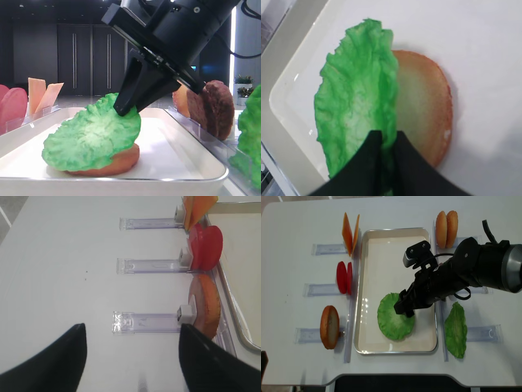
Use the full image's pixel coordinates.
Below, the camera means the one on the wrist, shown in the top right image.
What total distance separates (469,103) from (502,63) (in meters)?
0.03

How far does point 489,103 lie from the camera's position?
0.16 meters

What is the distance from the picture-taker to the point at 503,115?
0.503ft

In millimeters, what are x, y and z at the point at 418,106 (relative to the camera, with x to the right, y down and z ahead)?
(17, 6, 145)

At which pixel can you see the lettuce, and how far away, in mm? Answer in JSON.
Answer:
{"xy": [356, 101], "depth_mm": 131}

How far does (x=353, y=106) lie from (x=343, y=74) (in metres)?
0.02

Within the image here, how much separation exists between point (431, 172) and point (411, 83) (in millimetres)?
79

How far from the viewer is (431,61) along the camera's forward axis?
0.533 feet

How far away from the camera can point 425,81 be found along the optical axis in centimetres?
15.1

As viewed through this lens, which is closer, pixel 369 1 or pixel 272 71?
pixel 369 1

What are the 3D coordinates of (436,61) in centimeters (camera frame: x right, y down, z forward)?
(3.3, -2.7, 17.4)

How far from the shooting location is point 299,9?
8.30 inches

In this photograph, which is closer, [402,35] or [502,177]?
[502,177]

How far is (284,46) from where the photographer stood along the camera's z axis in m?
0.22

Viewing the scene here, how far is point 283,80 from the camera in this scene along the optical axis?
23.5 centimetres

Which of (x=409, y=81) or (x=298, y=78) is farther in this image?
(x=298, y=78)

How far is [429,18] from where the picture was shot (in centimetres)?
17.9

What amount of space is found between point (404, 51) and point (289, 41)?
4.72 inches
